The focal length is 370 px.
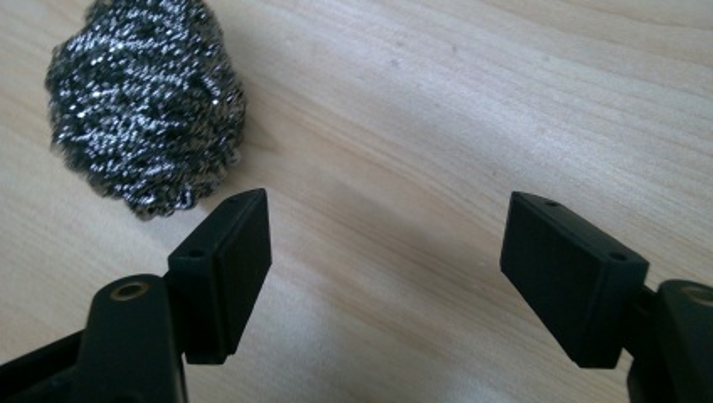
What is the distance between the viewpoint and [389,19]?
0.137 m

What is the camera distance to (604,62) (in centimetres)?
13.0

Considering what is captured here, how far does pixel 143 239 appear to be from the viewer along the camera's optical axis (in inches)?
5.53

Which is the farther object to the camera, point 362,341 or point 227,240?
point 362,341

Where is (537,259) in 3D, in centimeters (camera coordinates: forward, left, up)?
(8.6, -4.3, -1.4)

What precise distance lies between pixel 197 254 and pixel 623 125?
0.143 m

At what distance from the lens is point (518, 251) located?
9.3cm

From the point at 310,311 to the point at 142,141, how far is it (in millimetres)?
79

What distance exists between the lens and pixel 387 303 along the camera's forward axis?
0.433 ft

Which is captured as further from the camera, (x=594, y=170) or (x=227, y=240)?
(x=594, y=170)

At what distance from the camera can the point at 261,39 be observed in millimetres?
141

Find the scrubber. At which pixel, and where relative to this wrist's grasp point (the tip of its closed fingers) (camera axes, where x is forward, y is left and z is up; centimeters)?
[147,104], offset (-1.7, 6.3, 3.2)

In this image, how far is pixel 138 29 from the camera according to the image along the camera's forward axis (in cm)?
9.9

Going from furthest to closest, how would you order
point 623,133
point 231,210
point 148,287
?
point 623,133 → point 231,210 → point 148,287

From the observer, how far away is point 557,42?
5.19 inches

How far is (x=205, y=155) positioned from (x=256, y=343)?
0.072 m

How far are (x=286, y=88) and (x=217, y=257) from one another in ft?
0.289

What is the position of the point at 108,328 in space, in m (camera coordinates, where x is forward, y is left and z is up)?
(0.055, 0.038, -0.019)
